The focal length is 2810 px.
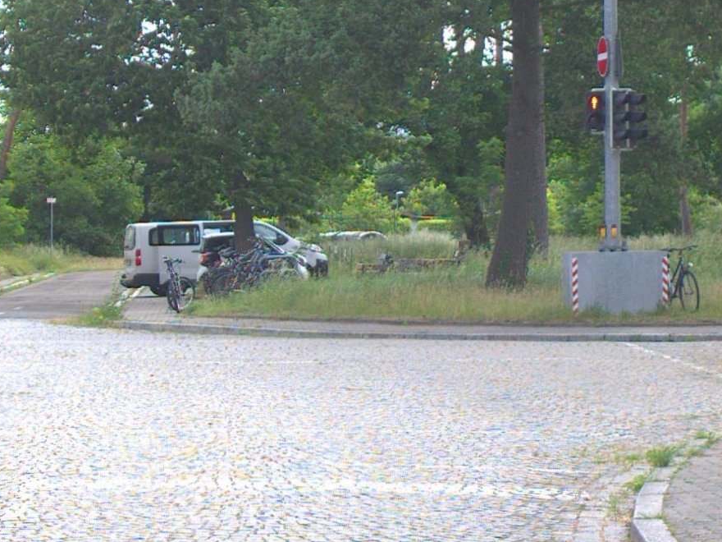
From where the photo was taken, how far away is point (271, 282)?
5477cm

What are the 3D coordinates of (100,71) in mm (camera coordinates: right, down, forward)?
(-5732, -4382, 61798)

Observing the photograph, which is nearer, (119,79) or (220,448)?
(220,448)

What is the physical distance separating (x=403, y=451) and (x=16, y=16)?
45372 mm

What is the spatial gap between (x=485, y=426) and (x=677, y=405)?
3.34 metres

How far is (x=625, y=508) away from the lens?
15.8 metres

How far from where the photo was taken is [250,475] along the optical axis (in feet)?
56.3

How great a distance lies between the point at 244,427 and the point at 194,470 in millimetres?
3659

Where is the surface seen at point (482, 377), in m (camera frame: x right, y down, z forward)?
(1.24, 1.07, 28.58)

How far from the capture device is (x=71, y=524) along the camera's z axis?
14.4 m

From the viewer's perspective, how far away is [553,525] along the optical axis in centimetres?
1504

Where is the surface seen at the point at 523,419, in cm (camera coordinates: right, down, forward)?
(130, 117, 2251)

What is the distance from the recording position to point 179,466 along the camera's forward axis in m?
17.8

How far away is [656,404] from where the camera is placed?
79.2 ft

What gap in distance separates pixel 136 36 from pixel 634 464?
4397 cm

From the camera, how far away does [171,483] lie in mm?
16751

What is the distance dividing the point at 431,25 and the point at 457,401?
70.0 ft

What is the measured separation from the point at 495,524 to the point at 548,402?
9.49 meters

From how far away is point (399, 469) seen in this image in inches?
701

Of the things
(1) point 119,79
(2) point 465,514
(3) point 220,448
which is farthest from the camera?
(1) point 119,79

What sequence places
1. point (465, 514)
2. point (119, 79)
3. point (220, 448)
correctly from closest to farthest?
point (465, 514)
point (220, 448)
point (119, 79)
